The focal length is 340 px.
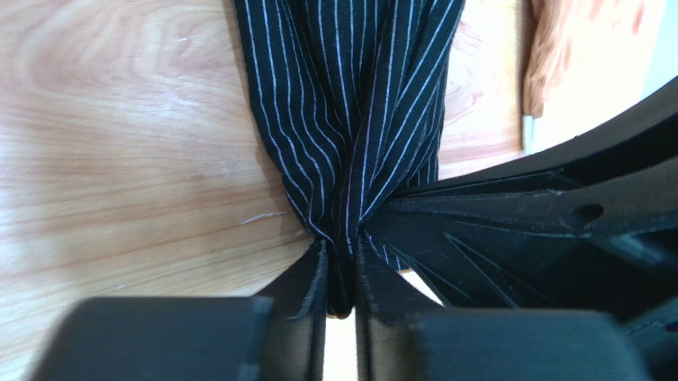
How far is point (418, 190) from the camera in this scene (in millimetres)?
139

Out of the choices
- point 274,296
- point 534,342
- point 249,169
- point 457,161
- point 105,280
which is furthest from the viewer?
point 457,161

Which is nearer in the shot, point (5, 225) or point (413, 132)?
point (5, 225)

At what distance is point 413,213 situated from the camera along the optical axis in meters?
0.125

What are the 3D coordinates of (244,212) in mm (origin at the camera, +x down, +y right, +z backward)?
(7, -36, -126)

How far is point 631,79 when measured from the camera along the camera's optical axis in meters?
0.446

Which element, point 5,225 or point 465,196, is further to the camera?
point 465,196

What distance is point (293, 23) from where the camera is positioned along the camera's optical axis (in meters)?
0.118

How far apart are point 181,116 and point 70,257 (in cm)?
5.0

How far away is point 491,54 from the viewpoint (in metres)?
0.210

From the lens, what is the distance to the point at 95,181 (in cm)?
9.3

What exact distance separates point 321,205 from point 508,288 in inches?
2.73

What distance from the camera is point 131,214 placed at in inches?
3.98

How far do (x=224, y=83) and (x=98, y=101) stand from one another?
3.5 centimetres

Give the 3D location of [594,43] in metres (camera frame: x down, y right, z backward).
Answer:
(-0.140, 0.232, -0.315)

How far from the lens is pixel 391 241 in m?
0.132

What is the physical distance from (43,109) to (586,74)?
398 millimetres

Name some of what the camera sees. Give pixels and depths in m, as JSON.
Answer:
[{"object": "underwear", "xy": [350, 96], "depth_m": 0.128}]
